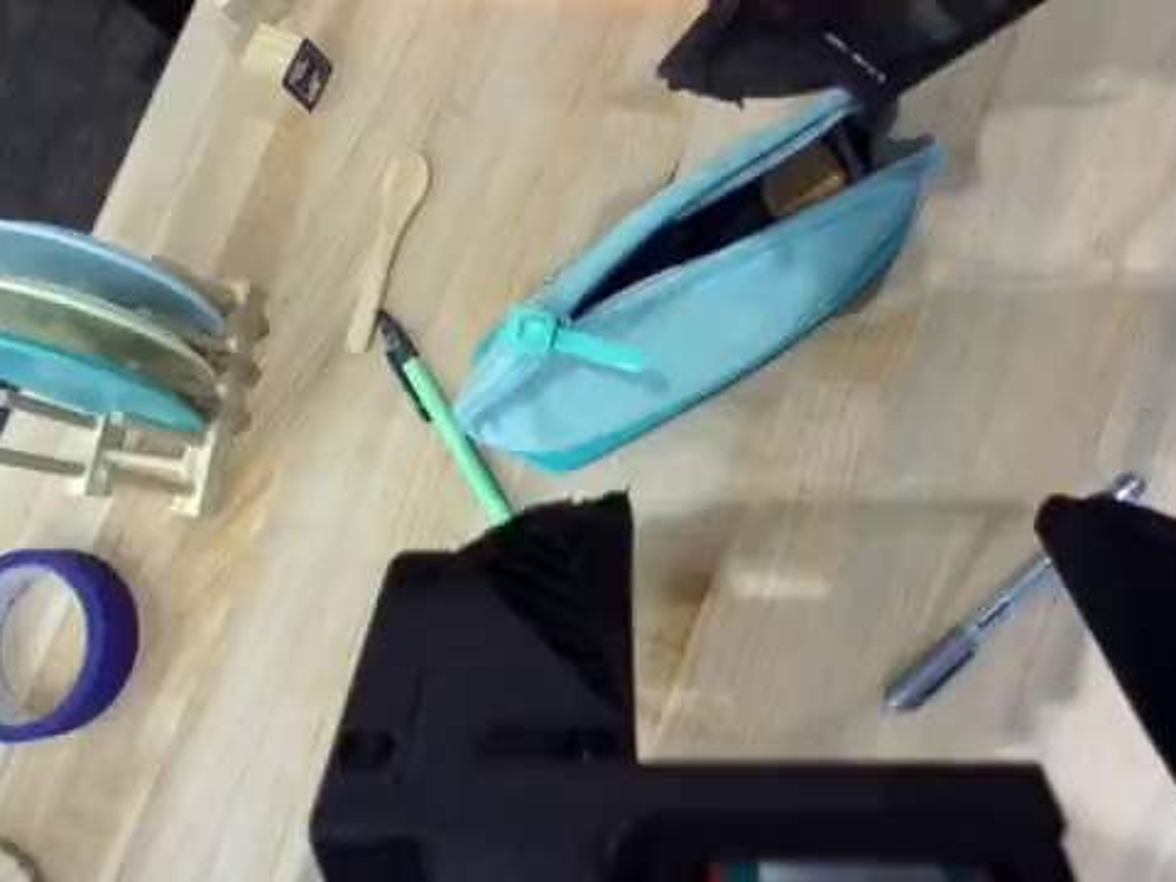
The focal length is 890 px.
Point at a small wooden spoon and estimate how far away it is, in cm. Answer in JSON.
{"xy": [405, 180], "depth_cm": 47.4}
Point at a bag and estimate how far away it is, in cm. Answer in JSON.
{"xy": [645, 329], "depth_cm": 35.3}
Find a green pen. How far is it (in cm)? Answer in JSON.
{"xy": [405, 358], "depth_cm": 45.3}
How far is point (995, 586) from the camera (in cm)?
38.9
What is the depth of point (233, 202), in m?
0.499
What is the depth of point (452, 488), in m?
0.446
